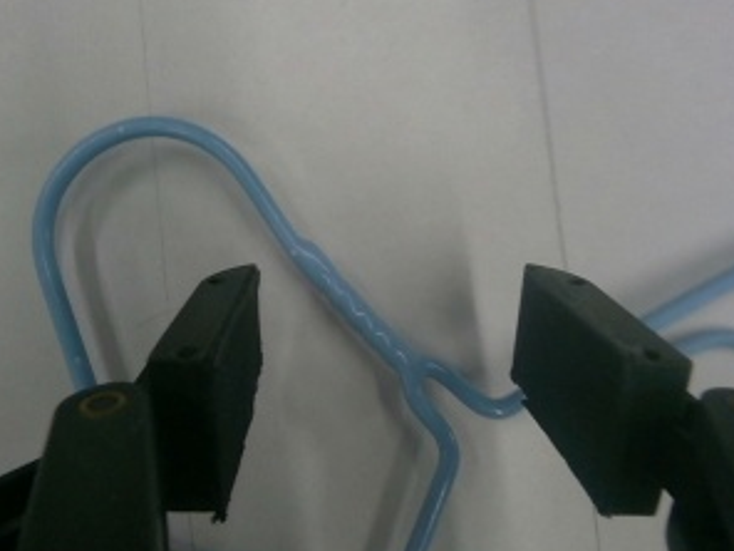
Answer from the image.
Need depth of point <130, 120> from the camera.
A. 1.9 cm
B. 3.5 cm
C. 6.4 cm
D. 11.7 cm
D
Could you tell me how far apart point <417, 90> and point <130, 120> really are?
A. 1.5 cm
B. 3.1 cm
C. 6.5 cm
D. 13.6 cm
C
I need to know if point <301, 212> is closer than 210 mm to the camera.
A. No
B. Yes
B
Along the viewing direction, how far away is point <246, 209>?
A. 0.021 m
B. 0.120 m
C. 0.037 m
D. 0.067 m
B
